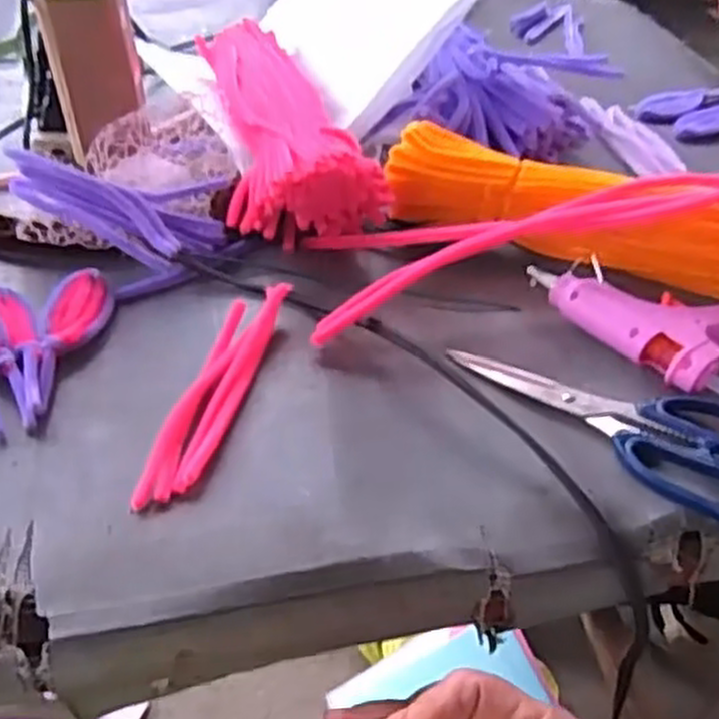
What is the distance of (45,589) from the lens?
32.9 cm

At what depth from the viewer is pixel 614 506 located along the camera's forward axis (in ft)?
1.252

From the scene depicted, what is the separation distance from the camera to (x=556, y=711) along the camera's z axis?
0.302 m

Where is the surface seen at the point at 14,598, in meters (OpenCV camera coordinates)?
(-0.148, 0.102, 0.322)

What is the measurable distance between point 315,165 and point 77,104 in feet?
0.632

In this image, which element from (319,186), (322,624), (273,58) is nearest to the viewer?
(322,624)

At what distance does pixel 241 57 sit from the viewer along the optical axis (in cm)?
67.0

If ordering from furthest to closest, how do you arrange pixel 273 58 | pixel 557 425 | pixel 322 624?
pixel 273 58 → pixel 557 425 → pixel 322 624

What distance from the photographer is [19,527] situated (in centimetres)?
35.6

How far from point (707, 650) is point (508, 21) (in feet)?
2.777

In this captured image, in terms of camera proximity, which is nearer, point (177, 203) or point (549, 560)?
point (549, 560)

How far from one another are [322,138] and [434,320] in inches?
5.37

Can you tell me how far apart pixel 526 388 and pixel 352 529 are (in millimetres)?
142

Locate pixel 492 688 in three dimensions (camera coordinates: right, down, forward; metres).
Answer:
(0.052, 0.129, 0.297)

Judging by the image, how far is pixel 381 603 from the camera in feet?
1.114

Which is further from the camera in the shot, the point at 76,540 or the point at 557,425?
the point at 557,425

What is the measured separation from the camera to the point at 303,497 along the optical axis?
0.371m

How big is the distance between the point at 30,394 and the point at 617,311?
324 millimetres

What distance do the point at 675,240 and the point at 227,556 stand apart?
0.332m

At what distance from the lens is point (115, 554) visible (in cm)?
34.6

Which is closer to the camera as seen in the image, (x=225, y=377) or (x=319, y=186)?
(x=225, y=377)

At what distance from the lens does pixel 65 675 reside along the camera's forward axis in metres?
0.311

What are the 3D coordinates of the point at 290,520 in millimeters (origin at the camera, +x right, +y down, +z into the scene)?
(-32, 75, 359)
